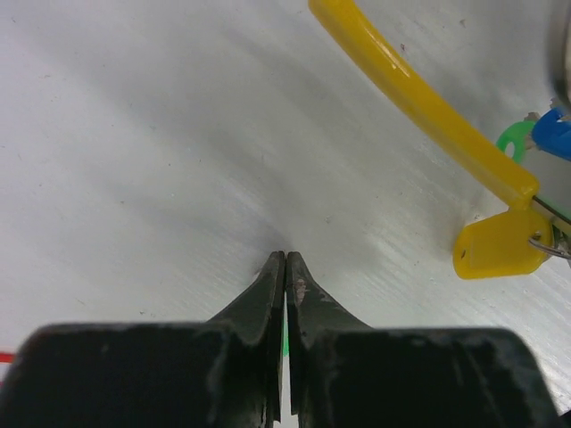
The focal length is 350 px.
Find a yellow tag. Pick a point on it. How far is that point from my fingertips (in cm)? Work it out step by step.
Where the fingertips would meet: at (285, 258), depth ≈ 14.9 cm
Yellow tag: at (492, 247), depth ≈ 11.8 cm
Ahead = object depth − fingertip depth = 11.8 − 14.9 = -3.1 cm
Right of the fingertips ≈ 7.2 cm
Down from the fingertips ≈ -0.7 cm
Total distance = √(ahead² + right² + down²) = √((-3.1)² + 7.2² + (-0.7)²) = 7.9 cm
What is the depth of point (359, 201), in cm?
14.2
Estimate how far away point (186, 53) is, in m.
0.130
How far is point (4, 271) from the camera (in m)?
0.175
